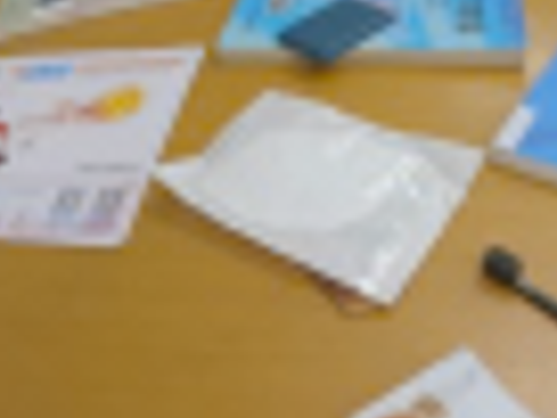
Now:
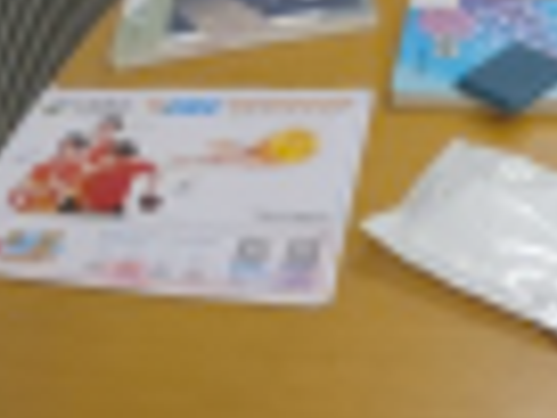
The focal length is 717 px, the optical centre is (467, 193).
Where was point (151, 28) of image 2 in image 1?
[27, 0]
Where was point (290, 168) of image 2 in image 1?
[116, 123]
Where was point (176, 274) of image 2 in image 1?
[5, 222]
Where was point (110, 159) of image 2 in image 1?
out of view
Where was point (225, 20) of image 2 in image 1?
out of view
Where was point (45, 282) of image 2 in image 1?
out of view
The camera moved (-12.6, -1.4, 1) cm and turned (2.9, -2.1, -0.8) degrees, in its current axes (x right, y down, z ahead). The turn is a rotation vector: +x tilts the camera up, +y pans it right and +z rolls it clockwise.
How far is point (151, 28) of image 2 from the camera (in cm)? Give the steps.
In image 1: (27, 0)
Lens distortion: too large to triangulate
Depth by eye ≈ 64.9 cm
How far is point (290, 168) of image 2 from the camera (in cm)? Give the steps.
In image 1: (116, 123)
Lens distortion: too large to triangulate
Depth by eye ≈ 51.3 cm
